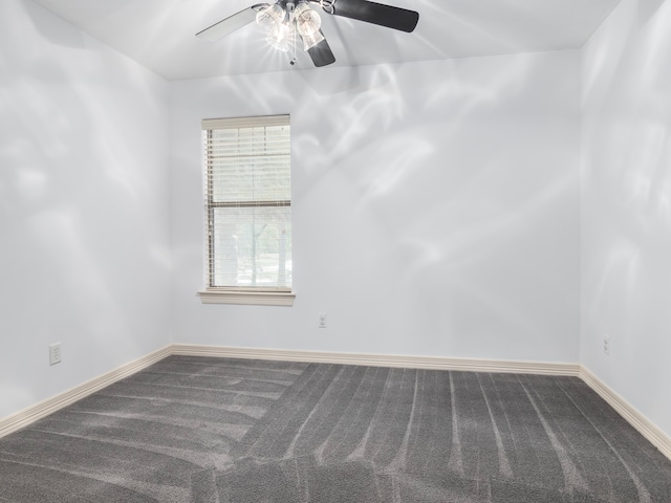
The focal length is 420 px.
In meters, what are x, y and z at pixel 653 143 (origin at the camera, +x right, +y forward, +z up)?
(1.65, 2.18, 0.56)

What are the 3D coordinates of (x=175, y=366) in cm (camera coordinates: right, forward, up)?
(-131, 344, -94)

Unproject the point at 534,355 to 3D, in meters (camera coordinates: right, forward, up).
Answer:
(1.53, 3.23, -0.80)

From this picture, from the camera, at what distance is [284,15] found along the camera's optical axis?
6.57 feet

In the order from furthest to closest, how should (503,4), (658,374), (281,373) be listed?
(281,373), (503,4), (658,374)

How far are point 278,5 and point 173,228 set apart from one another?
2.37 metres

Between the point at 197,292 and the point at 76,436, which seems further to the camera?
the point at 197,292

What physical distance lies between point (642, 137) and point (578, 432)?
1631mm

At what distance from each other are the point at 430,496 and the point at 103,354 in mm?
2435

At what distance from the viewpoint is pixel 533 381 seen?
305cm

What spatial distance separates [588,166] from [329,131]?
1.96 meters

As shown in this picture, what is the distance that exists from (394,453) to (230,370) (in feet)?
5.59

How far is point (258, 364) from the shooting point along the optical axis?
3490mm

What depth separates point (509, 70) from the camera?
321 cm

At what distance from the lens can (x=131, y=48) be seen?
3082mm

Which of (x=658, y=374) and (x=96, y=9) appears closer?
(x=658, y=374)

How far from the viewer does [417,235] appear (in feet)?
11.1

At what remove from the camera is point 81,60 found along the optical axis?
2.80 m

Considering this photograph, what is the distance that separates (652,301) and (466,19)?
6.51 ft

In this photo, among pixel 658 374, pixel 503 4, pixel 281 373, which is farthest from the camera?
pixel 281 373

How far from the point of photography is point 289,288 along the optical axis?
3.63 meters

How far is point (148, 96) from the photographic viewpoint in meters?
3.49
